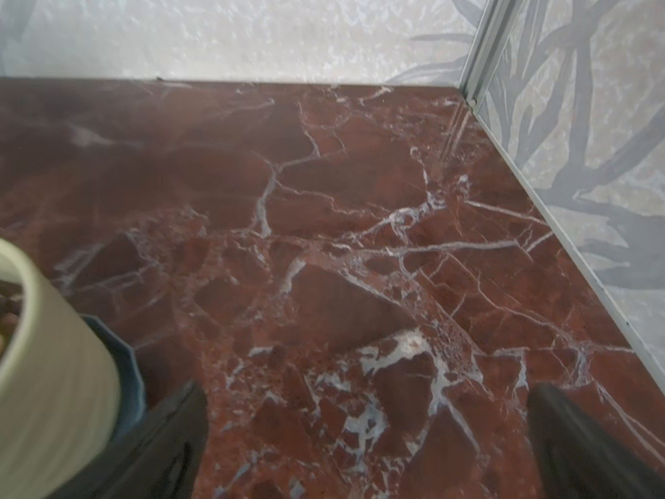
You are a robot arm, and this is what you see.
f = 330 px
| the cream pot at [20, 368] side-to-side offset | left 5 inches |
